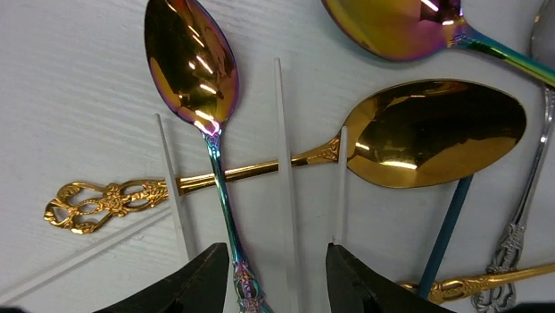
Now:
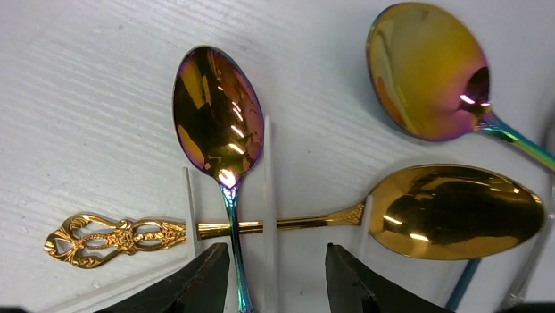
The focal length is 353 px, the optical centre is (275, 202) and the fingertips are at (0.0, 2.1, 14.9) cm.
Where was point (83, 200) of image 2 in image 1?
[69, 161]
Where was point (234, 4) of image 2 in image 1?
out of view
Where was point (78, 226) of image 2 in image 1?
[72, 194]
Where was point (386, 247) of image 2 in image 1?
[368, 181]
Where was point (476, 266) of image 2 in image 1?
[467, 187]
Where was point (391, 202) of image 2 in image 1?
[362, 130]
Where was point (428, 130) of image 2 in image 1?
[397, 49]
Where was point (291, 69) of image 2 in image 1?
[251, 6]
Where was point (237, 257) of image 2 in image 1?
[226, 209]
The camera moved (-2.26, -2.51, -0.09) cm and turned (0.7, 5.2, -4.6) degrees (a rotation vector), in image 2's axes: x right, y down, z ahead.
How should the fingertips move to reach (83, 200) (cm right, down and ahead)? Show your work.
In image 1: (69, 161)
Lens distortion: small
Corrected for the turn = (69, 161) rotated by (-0.7, -5.2, 4.6) degrees = (28, 144)
Disparity in y = 144 − 200 = -56 px
Pixels from centre = 144 − 202 = -58 px
Depth = (focal length × move down − pixels from centre × move ahead) / disparity = (353 × (-2.51) − (-58) × (-0.09)) / (-56) = (-886.03 − 5.22) / (-56) = -891.25 / (-56) = 15.9 cm
Right of the camera = (x − centre x) × depth / focal length = (83 − 275) × 15.9 / 353 = -8.6 cm
Down from the camera = (y − centre y) × depth / focal length = (200 − 202) × 15.9 / 353 = -0.1 cm
From the fingertips = (right, down, depth) − fingertips = (-8.6, -0.1, 15.9) − (0.0, 2.1, 14.9) = (-8.6, -2.2, 1.0) cm
Between the fingers? no
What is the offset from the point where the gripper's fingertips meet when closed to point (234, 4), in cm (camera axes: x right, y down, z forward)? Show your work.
In image 1: out of view, so can't triangulate
Depth by eye ≈ 13.5 cm
Right of the camera = (x − centre x) × depth / focal length = (234 − 275) × 13.5 / 353 = -1.6 cm
Down from the camera = (y − centre y) × depth / focal length = (4 − 202) × 13.5 / 353 = -7.6 cm
From the fingertips = (right, down, depth) − fingertips = (-1.6, -7.6, 13.5) − (0.0, 2.1, 14.9) = (-1.6, -9.7, -1.4) cm
Between the fingers? no
